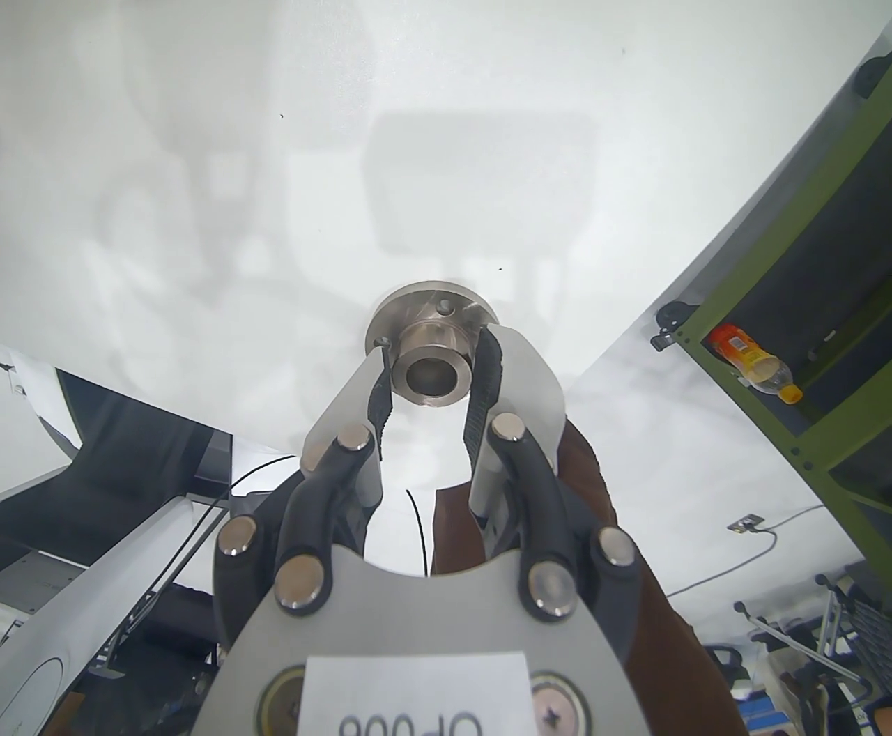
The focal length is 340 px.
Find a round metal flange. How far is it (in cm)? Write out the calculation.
Location: (428, 323)
Edge pixels: (402, 396), (451, 283)
Span in pixels = sqrt((451 - 402)^2 + (396 - 283)^2) = 123 px
Actual span: about 4.6 cm
Depth = focal length * actual span / span in pixels = 340 * 4.6 / 123 = 12.7 cm
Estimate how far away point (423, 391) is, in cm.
12.7
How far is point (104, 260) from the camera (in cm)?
13.2
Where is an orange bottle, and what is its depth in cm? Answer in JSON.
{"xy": [763, 369], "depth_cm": 58.7}
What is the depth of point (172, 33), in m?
0.09
